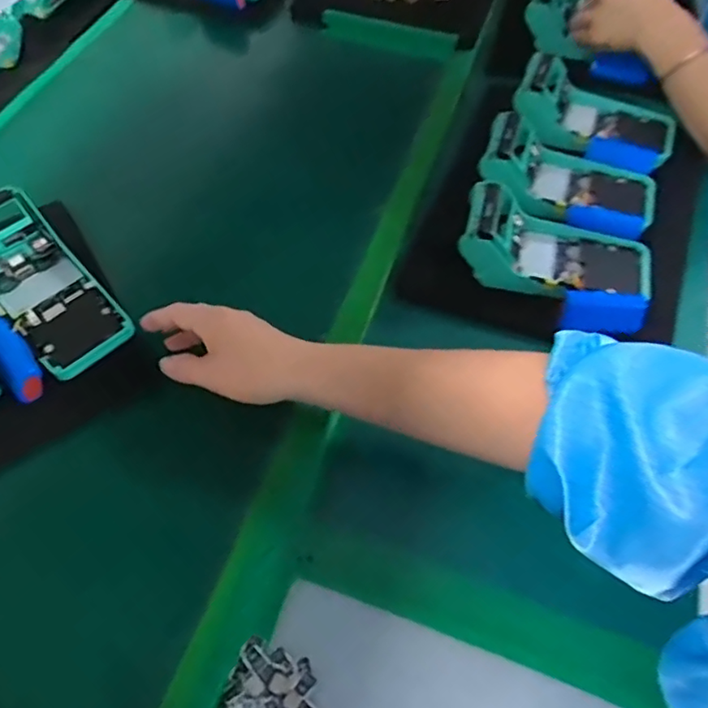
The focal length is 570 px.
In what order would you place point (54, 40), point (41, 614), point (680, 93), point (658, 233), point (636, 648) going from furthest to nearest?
point (54, 40) → point (680, 93) → point (658, 233) → point (41, 614) → point (636, 648)

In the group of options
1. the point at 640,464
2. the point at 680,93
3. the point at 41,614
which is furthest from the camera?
the point at 680,93

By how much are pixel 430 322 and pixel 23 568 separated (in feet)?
1.260

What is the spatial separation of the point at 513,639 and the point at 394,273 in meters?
0.312

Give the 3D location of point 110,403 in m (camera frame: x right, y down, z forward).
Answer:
(-0.201, 0.041, 0.476)

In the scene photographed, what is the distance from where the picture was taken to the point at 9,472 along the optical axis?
0.443 m

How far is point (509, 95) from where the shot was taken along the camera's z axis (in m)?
0.634

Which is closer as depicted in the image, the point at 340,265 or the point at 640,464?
the point at 640,464

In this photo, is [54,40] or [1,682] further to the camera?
[54,40]

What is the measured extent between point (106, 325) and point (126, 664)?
26.2cm

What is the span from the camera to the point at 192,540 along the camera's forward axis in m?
0.472

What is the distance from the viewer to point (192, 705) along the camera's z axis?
369 millimetres

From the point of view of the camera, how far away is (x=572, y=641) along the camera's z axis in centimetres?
38.3

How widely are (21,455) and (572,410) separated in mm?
405

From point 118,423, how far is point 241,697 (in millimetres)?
231

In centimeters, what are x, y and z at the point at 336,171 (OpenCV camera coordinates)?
(-2.0, -20.7, 65.2)

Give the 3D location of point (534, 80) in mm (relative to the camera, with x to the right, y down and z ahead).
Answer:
(194, -293, 617)

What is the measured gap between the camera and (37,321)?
48.1cm

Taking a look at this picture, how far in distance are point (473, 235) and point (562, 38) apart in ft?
1.268

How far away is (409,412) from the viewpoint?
15.62 inches

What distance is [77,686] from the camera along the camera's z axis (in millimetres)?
412

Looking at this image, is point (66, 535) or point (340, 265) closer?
point (66, 535)

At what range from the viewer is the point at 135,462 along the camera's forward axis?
0.475 metres
